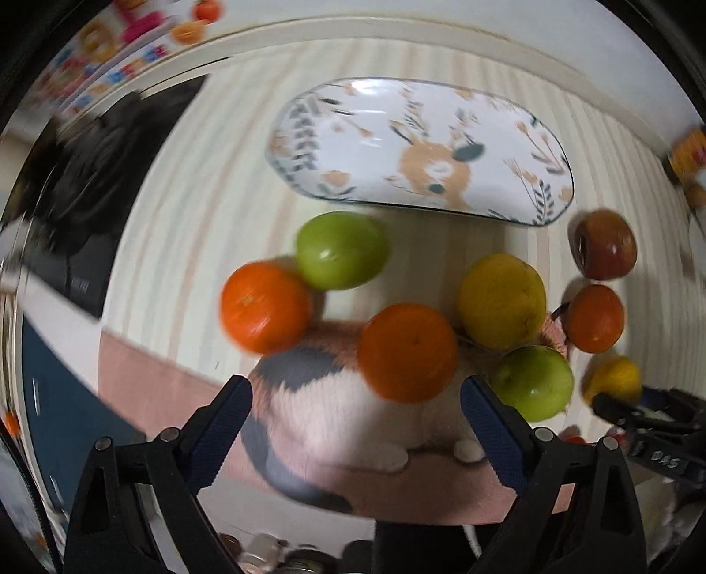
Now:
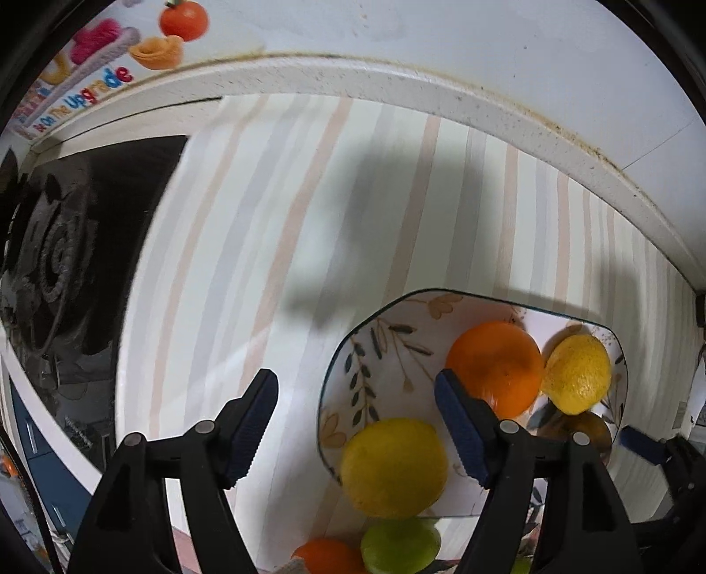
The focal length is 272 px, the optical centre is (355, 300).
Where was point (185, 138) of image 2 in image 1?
[208, 75]
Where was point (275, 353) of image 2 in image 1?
[254, 138]
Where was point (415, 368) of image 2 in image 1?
[344, 123]
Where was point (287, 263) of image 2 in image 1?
[267, 102]
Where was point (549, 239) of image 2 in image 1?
[445, 75]
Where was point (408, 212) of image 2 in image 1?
[339, 72]
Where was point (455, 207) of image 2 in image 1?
[369, 67]
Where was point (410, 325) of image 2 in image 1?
[335, 99]
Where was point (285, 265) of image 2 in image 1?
[266, 102]
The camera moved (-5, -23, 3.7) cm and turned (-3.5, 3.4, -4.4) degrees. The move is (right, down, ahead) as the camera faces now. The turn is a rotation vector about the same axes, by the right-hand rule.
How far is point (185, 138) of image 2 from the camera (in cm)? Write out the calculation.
Same point in image 1: (208, 75)
Lens distortion: too large to triangulate
Depth ~ 19.9 cm
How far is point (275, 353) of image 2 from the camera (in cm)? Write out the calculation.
Same point in image 1: (254, 138)
Lens distortion: too large to triangulate
Depth ~ 18.2 cm
